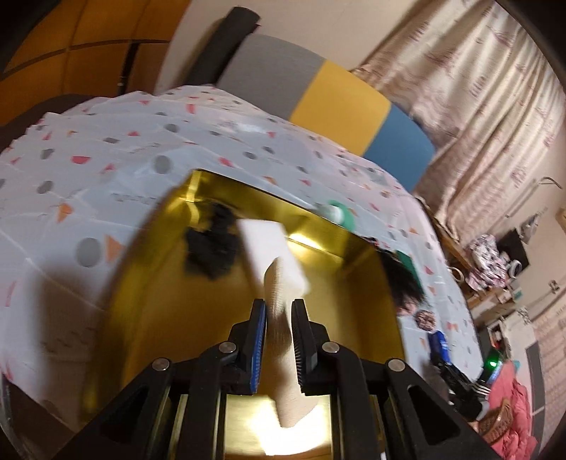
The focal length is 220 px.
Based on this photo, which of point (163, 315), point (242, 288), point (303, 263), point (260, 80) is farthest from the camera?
point (260, 80)

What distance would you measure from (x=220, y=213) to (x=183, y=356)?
0.133 m

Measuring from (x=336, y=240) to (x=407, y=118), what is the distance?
1000mm

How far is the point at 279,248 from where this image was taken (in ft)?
0.793

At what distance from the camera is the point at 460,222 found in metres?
1.125

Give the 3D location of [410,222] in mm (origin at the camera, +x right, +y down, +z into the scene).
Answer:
(441, -84, 628)

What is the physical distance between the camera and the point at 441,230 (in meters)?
0.955

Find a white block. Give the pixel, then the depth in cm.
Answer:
(272, 248), 23.7 cm

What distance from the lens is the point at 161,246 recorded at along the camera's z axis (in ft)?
0.657

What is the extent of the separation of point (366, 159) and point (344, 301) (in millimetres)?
881

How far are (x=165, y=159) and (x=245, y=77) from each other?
2.525 ft

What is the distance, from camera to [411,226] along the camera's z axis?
2.020ft

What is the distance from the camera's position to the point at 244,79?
2.422 feet

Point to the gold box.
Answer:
(354, 283)

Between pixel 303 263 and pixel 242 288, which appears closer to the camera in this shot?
pixel 242 288

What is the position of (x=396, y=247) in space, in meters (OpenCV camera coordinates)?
(0.304, 0.000, 0.500)

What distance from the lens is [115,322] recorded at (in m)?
0.111

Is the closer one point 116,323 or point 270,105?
point 116,323

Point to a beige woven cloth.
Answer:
(283, 283)

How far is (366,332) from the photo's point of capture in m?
0.253
